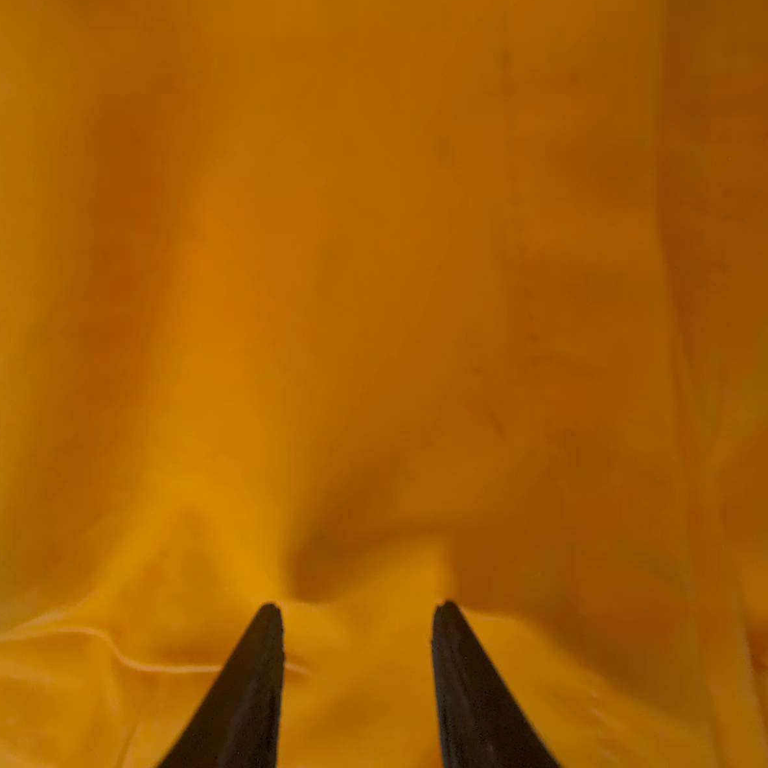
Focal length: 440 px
Input: Find the gripper displacement, left-right and up-down in the camera view, that aligns it with the shorts seen at (343, 260).
Output: 0.1 centimetres to the left / 7.0 centimetres up.
Input: If we only count the gripper's forward direction, how far is the shorts seen at (343, 260) from the fingertips?
Output: 1.7 centimetres.
